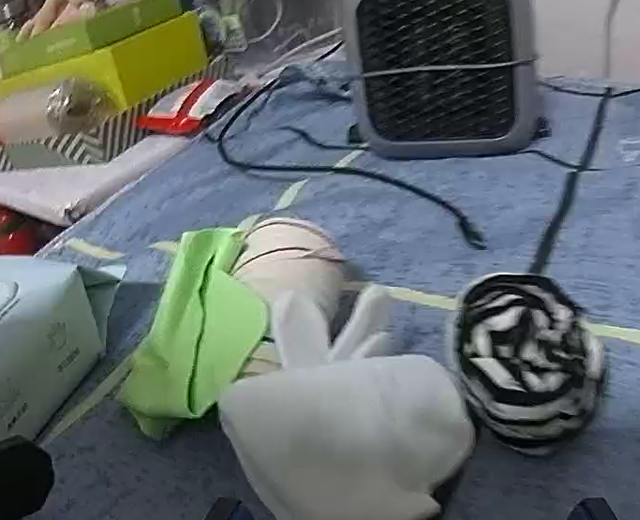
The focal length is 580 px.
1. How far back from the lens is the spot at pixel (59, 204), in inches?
Approx. 18.6 in
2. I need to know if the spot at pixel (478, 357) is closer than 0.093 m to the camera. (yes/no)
No
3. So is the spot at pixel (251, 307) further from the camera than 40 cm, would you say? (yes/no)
No
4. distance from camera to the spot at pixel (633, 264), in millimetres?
Approx. 235 mm
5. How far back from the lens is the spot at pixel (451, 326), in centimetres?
Approx. 22.8 cm
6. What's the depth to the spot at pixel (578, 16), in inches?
Approx. 22.2 in
